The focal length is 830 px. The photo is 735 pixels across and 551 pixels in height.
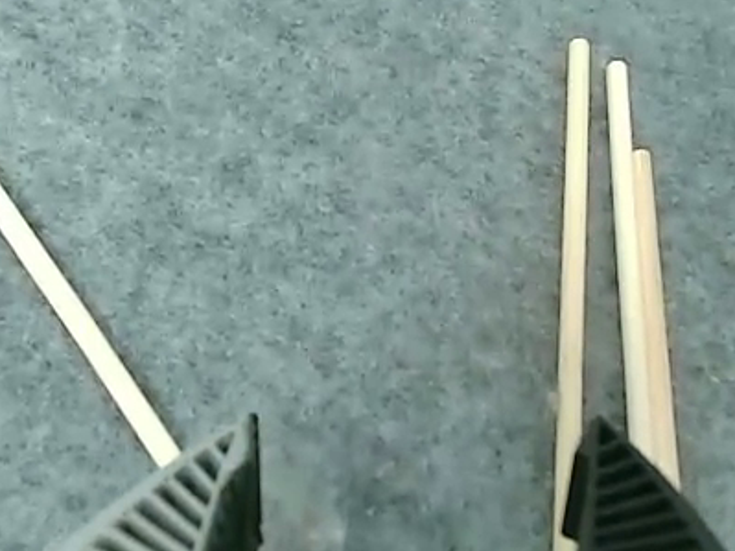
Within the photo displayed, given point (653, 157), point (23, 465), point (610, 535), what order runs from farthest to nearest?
point (653, 157)
point (23, 465)
point (610, 535)

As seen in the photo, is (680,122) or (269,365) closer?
(269,365)

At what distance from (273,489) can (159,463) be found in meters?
0.024

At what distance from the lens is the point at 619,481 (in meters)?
0.111

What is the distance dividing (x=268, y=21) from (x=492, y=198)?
2.90 inches

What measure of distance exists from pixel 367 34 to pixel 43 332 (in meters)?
0.112

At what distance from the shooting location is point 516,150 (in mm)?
219

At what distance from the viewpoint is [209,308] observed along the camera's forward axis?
186mm

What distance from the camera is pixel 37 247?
0.595ft

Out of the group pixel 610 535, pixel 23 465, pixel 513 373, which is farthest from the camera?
pixel 513 373

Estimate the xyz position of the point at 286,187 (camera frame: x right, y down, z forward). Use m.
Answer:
(-0.020, -0.021, 0.202)

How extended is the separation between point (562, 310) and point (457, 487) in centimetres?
5.1

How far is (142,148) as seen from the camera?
0.198m

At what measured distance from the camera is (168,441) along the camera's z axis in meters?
0.172

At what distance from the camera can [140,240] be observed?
18.9 centimetres

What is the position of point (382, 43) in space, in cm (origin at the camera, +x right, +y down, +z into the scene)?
(0.4, -6.1, 22.3)

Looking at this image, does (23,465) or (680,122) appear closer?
(23,465)

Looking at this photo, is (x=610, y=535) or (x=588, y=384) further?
(x=588, y=384)

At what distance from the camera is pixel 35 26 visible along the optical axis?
0.204m

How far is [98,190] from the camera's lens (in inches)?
7.55

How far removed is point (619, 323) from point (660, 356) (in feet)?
0.041

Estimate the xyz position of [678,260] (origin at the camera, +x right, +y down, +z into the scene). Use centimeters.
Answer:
(8.1, -0.4, 21.7)

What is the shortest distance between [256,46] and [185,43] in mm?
18
